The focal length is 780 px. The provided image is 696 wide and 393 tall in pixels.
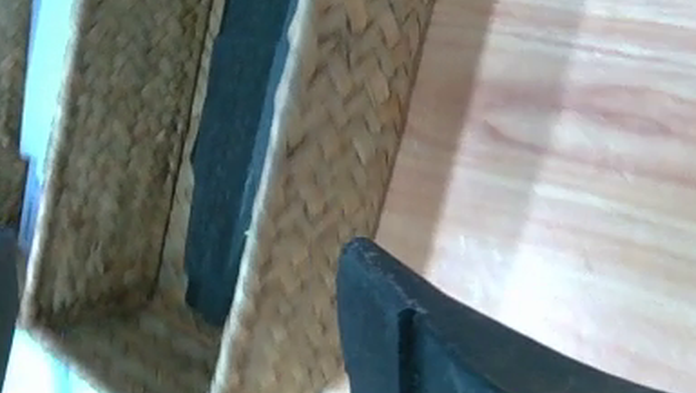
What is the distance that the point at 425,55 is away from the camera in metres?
0.232

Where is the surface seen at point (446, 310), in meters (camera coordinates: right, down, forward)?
(0.012, 0.015, 0.105)

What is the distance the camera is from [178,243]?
281 millimetres

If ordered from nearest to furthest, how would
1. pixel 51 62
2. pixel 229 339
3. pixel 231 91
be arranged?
1. pixel 229 339
2. pixel 231 91
3. pixel 51 62

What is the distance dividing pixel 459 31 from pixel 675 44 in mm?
54

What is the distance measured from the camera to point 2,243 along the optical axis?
0.428 ft

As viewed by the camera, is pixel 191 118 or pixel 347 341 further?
pixel 191 118

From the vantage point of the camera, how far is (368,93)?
8.34 inches

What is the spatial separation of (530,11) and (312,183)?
74 mm

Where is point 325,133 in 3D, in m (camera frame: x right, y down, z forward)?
(-0.006, -0.016, 0.200)

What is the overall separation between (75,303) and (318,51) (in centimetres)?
13.2

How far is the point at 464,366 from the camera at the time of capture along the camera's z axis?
8.5 cm

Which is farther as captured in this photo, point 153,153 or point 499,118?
point 153,153

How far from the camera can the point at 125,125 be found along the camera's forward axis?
0.826 feet

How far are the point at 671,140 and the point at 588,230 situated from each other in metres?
0.030

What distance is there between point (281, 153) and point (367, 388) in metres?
0.078

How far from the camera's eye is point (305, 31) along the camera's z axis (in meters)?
0.181

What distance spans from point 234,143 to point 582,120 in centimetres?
10.7

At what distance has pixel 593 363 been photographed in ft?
0.708

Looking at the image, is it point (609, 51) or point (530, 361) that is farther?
point (609, 51)

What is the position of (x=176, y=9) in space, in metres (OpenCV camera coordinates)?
(-0.058, -0.063, 0.254)

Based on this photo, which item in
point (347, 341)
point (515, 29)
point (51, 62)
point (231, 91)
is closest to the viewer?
point (347, 341)

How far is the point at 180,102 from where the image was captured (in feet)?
0.881
